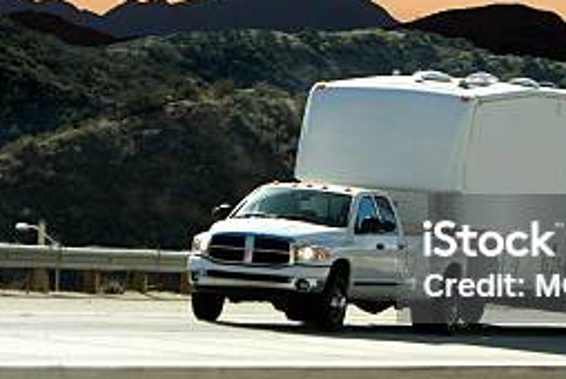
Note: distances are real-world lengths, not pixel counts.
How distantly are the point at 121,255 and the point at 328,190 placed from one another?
12.8 meters

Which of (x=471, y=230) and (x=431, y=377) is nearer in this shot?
(x=431, y=377)

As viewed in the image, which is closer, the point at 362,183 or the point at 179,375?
the point at 179,375

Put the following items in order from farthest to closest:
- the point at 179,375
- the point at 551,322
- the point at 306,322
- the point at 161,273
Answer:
the point at 161,273, the point at 551,322, the point at 306,322, the point at 179,375

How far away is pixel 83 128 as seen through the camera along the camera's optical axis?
79.3m

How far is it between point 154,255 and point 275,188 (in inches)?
496

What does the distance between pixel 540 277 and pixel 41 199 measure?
40020 millimetres

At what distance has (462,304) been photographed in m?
33.6

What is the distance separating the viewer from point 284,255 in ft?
102

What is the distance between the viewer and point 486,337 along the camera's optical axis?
32926 mm

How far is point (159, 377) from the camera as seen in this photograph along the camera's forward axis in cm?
1444

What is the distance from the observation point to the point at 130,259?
44.5 meters

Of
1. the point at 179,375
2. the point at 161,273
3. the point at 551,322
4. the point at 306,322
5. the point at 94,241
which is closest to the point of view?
the point at 179,375

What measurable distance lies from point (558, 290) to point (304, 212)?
4438 mm

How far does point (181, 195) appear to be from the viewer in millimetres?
75845

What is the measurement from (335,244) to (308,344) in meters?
2.60

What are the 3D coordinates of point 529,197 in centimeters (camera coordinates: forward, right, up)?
(3331, 310, -10)

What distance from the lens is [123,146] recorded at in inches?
3031

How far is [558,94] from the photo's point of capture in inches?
1330

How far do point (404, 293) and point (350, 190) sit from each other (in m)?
1.44

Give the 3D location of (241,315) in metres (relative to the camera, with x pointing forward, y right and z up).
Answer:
(36.54, -0.57, -1.74)

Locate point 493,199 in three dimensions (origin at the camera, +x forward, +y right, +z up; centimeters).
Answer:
(3272, 260, -12)

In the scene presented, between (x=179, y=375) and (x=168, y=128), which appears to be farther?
(x=168, y=128)
